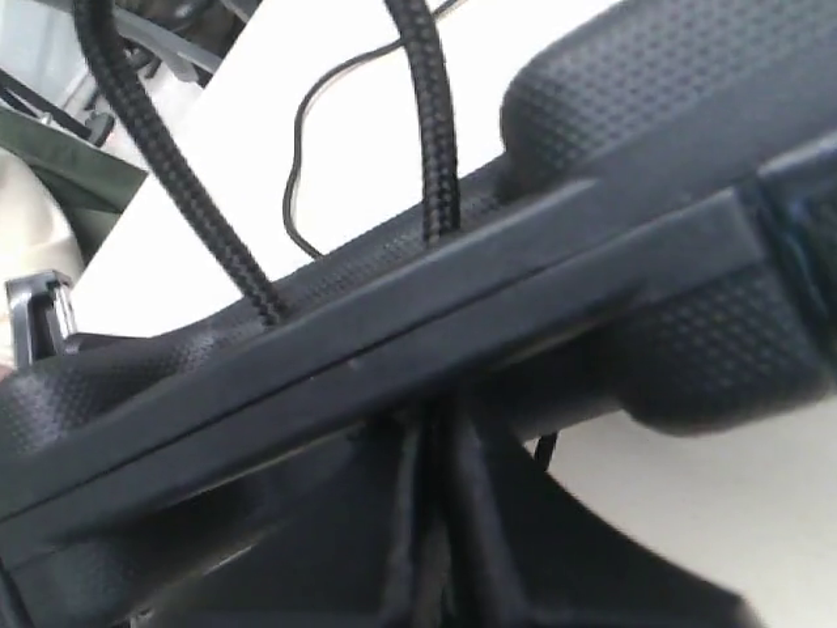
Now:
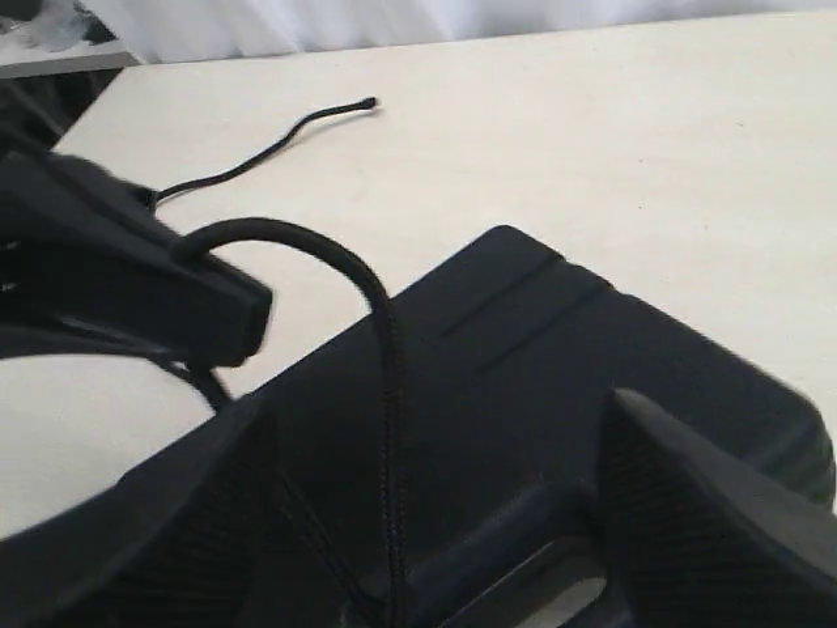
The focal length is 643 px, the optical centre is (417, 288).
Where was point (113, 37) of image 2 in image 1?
out of view
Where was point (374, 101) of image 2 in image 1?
out of view
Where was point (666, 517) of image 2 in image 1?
on the gripper
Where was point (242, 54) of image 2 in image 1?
out of view
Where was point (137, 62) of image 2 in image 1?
out of view
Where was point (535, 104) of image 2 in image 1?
out of view
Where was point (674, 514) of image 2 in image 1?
on the gripper
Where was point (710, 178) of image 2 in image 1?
out of view
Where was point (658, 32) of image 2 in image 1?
out of view
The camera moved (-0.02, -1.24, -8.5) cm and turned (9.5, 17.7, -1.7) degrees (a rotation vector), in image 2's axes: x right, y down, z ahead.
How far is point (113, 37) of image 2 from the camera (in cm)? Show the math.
Same point in image 1: out of view, so can't triangulate
Depth by eye ≈ 90.3 cm
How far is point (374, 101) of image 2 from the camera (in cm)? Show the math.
Same point in image 1: out of view, so can't triangulate
Depth by eye ≈ 60.5 cm
